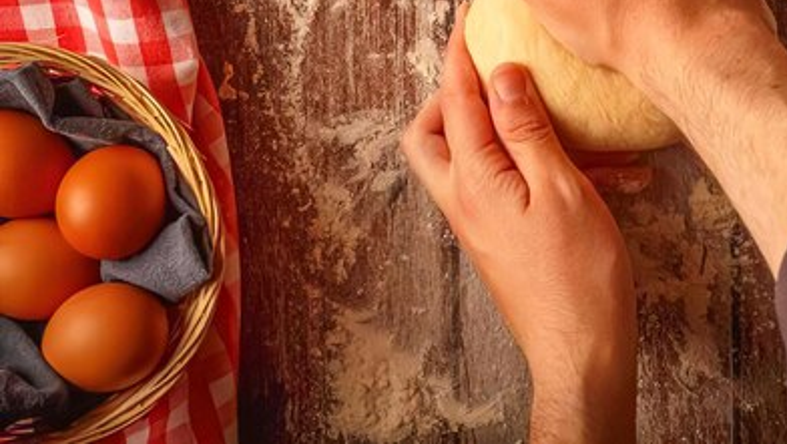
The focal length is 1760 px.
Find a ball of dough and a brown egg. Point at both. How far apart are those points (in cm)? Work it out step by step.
Ball of dough: at (563, 77), depth: about 78.6 cm
Brown egg: at (107, 338), depth: about 75.1 cm
Offset across the image: about 22.2 cm
Depth offset = 78.6 - 75.1 = 3.5 cm
Total distance = sqrt(offset across the image^2 + depth offset^2) = sqrt(22.2^2 + 3.5^2) = 22.5 cm
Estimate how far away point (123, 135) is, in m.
0.78
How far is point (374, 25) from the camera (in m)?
0.85
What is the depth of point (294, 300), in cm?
85.4
